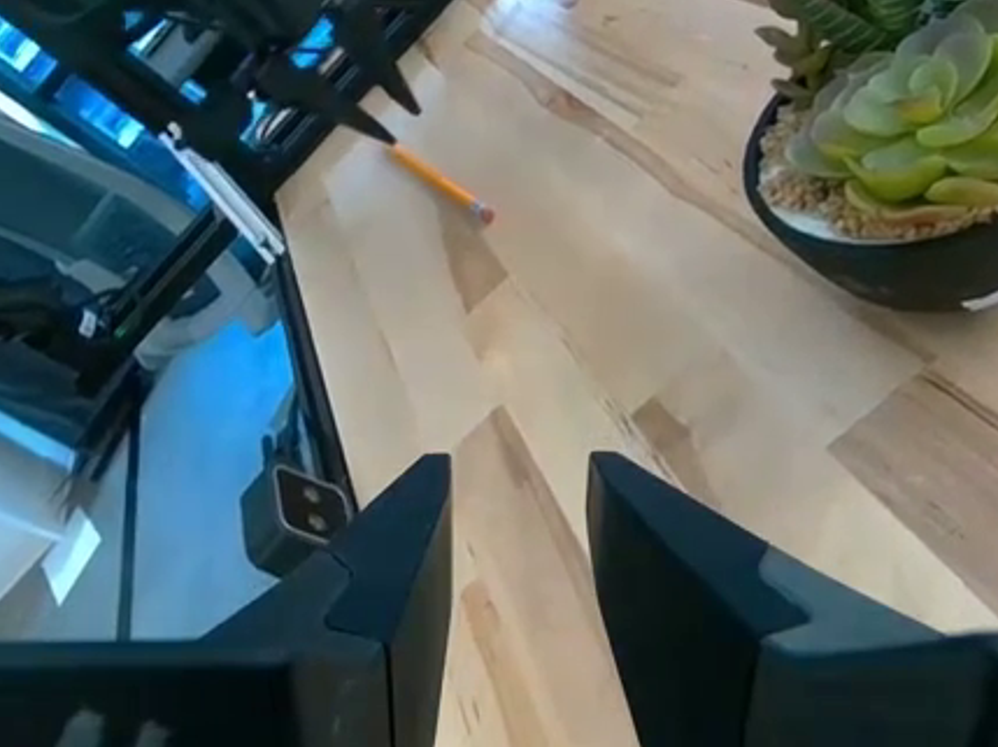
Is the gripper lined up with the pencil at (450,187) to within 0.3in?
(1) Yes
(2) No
(2) No
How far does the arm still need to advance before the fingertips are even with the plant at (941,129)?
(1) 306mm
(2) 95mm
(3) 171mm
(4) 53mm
(2) 95mm
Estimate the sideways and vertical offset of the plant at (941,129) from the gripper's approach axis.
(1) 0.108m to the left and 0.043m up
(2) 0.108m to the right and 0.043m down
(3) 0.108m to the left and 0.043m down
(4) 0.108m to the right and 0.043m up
(4) 0.108m to the right and 0.043m up
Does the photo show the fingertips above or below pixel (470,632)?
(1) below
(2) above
(2) above
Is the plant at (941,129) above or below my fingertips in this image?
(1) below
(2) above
(2) above
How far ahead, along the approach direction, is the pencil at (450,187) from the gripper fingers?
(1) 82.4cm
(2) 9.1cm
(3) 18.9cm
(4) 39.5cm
(4) 39.5cm
